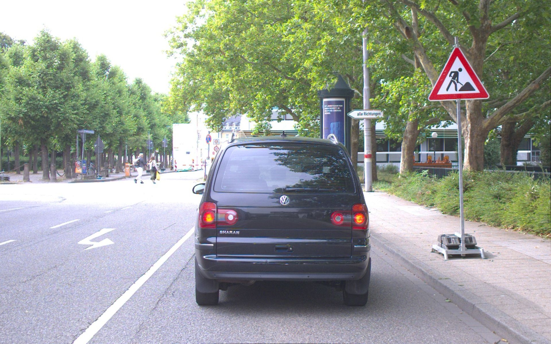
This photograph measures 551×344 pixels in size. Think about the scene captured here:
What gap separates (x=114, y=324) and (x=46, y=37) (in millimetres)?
57308

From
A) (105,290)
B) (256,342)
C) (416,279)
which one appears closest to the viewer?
(256,342)

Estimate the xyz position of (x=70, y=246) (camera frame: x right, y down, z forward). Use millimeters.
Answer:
(-3408, 1295, 16486)

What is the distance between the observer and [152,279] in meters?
12.2

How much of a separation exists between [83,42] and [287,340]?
2558 inches

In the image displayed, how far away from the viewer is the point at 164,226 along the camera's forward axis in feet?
70.2

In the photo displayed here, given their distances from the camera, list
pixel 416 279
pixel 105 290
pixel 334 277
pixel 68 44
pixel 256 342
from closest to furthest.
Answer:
pixel 256 342
pixel 334 277
pixel 105 290
pixel 416 279
pixel 68 44

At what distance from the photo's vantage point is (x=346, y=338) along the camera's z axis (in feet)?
27.4

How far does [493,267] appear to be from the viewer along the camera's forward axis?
500 inches

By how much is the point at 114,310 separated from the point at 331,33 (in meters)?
31.2

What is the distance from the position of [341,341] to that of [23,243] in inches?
394

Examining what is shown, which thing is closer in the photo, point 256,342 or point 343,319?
point 256,342

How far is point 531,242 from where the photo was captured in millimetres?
15940

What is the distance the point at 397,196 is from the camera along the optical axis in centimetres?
3344

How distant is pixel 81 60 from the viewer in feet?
213

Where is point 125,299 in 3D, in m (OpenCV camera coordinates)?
(-1.54, 1.36, 10.23)

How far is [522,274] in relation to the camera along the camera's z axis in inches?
470

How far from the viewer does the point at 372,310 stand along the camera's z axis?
366 inches

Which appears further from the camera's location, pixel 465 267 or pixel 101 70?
pixel 101 70

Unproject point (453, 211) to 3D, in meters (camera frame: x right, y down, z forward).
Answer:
(4.33, 1.03, 23.60)

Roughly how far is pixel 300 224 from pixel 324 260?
393mm

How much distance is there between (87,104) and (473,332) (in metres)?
57.0

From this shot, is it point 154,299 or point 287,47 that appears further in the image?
point 287,47
